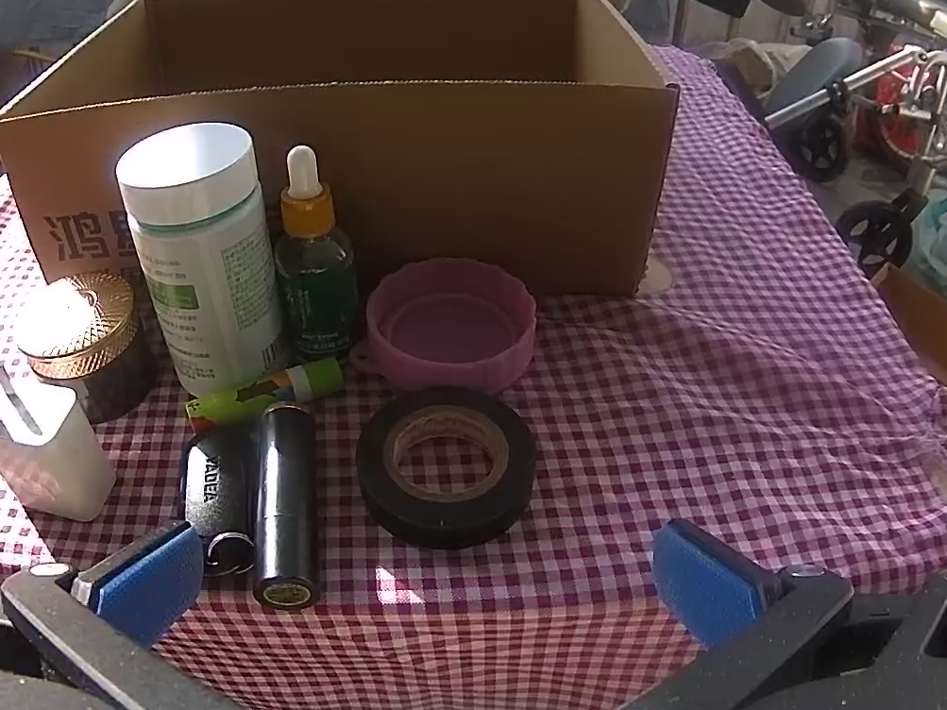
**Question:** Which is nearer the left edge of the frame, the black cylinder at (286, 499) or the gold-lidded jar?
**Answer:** The gold-lidded jar

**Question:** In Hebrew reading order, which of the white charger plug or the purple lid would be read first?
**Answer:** The purple lid

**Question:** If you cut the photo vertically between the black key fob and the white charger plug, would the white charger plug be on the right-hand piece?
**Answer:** No

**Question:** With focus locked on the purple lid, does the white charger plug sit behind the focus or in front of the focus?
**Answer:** In front of the focus

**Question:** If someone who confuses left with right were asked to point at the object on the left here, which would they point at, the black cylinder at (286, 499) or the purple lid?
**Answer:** The purple lid

